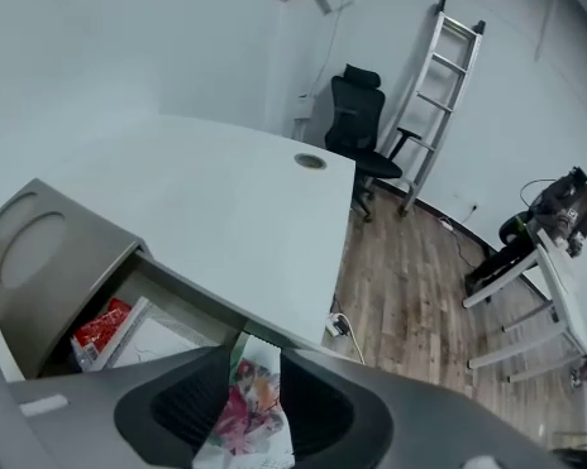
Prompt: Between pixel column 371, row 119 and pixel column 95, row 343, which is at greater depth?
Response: pixel column 371, row 119

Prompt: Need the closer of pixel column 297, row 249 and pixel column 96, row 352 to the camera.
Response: pixel column 96, row 352

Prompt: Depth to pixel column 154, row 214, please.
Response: 20.8 centimetres

